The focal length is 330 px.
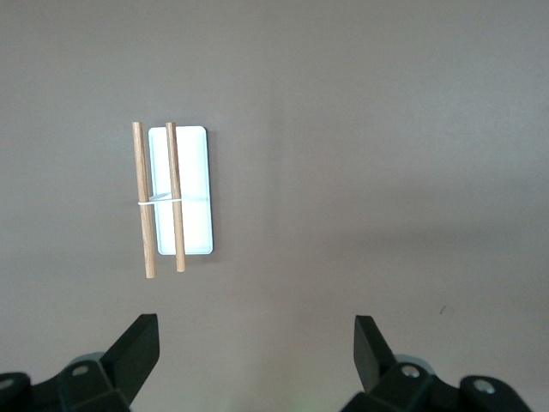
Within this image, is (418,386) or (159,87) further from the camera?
(159,87)

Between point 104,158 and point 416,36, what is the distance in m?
0.609

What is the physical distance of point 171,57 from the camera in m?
0.595

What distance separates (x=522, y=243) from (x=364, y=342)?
652 millimetres

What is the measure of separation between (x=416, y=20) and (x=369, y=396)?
25.69 inches

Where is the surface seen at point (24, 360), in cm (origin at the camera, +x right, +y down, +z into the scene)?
(-53.2, 31.6, 69.5)

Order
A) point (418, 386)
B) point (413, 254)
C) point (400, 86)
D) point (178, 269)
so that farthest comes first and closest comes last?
1. point (413, 254)
2. point (400, 86)
3. point (178, 269)
4. point (418, 386)

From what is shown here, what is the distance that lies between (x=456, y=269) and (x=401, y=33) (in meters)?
0.446

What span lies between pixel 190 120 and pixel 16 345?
597 millimetres

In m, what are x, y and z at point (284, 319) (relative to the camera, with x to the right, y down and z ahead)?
(0.014, 0.219, 0.661)

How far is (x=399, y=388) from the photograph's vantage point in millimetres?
97

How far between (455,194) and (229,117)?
440 mm

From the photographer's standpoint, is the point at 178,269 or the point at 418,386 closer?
the point at 418,386

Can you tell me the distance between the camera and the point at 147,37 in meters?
0.591

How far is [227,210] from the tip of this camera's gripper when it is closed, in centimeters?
47.9

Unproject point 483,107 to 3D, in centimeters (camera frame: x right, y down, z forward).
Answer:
(36.8, -18.2, 58.9)

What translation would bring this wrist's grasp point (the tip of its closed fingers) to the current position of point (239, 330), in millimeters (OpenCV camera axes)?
(-65, 180, 504)

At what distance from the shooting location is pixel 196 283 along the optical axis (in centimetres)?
65.7

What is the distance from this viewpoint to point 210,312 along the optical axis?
0.665 metres

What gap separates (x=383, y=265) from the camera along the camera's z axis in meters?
0.638

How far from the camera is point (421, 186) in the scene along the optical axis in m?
0.613

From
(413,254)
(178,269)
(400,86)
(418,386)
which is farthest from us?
(413,254)

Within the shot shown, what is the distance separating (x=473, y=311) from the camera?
645mm

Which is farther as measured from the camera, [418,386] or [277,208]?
[277,208]

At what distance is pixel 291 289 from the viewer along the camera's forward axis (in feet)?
2.138

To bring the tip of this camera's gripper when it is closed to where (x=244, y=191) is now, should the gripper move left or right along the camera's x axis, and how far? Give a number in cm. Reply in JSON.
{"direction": "left", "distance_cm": 5.2}

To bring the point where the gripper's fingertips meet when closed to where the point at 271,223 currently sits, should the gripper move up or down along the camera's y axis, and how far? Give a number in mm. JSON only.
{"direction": "up", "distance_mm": 36}
